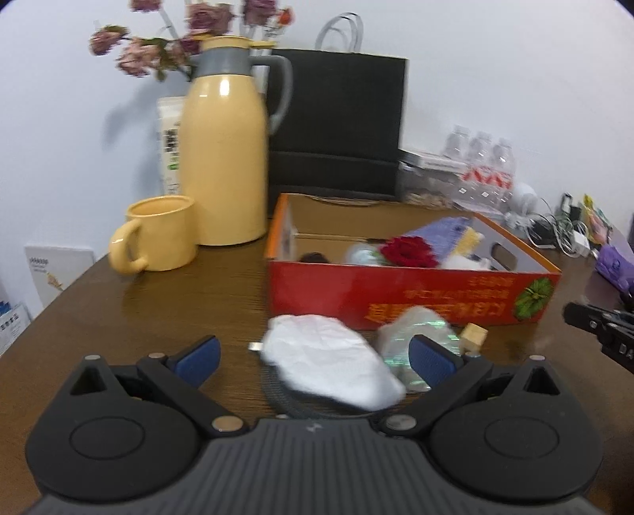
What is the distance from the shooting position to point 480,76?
1.649 ft

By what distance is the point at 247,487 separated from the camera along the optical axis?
0.040m

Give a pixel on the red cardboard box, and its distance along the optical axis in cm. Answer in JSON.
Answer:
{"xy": [412, 293], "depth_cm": 24.9}

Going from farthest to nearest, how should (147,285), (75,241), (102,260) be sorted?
(75,241)
(102,260)
(147,285)

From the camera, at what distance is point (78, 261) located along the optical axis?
725mm

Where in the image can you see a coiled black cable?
(285, 400)

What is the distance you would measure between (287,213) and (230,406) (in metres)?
0.272

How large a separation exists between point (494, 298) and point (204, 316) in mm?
290

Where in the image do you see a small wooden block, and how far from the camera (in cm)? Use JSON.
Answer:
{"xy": [476, 337], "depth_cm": 24.7}

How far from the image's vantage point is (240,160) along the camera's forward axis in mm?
380

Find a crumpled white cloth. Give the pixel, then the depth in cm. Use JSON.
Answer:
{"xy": [329, 357], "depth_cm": 19.3}

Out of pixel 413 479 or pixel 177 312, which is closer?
pixel 413 479

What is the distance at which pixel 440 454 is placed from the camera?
4.6 centimetres

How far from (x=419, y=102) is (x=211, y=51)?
1.452 ft

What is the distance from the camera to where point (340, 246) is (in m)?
0.444

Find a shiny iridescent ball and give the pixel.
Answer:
[416,329]

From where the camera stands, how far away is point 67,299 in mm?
263

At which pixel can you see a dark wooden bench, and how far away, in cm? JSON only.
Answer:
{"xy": [190, 317], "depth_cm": 26.8}

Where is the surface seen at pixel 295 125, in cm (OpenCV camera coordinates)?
(-3.6, -24.8, 48.7)

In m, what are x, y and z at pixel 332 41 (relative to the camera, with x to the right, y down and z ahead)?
(0.037, -0.469, 0.493)

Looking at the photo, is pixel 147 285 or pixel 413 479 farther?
pixel 147 285

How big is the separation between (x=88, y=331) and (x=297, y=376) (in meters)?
0.223

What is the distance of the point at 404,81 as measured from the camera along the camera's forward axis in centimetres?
43.0
